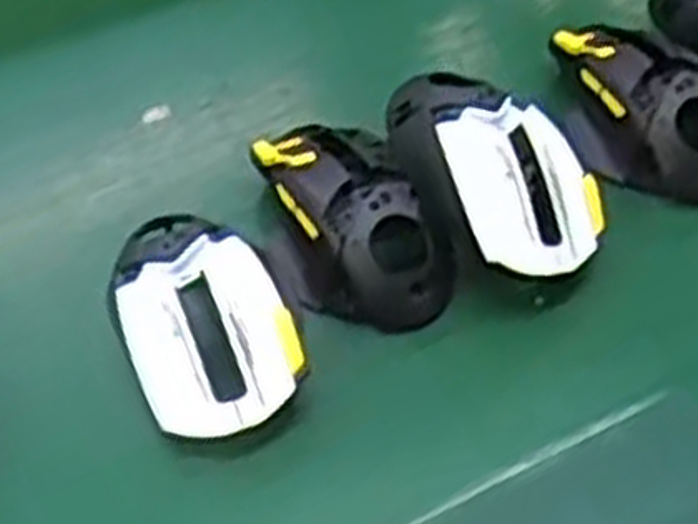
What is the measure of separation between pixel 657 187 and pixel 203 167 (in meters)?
0.208

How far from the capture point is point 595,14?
3.910 ft

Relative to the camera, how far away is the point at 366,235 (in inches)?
21.54

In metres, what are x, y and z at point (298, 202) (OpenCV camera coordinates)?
(-0.022, -0.025, 0.564)

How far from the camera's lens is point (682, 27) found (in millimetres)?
662

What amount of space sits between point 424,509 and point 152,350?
0.400ft

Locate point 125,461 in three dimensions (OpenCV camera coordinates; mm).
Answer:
(-84, 75, 498)

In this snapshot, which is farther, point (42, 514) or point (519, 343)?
point (519, 343)

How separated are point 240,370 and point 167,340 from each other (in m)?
0.031

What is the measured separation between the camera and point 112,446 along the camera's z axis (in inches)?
19.75

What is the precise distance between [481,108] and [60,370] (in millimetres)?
207

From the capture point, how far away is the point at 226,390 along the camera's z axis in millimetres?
507

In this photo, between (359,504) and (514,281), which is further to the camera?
(514,281)

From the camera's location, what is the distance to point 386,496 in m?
0.503

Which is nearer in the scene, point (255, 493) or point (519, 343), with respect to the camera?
point (255, 493)

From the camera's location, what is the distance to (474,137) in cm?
55.9

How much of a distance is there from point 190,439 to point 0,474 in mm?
72

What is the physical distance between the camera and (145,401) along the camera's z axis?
511mm

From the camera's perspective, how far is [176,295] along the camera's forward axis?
1.710ft

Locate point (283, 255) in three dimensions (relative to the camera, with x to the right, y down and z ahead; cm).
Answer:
(-2.9, -0.3, 57.8)

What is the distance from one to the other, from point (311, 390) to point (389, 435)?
3.6 centimetres
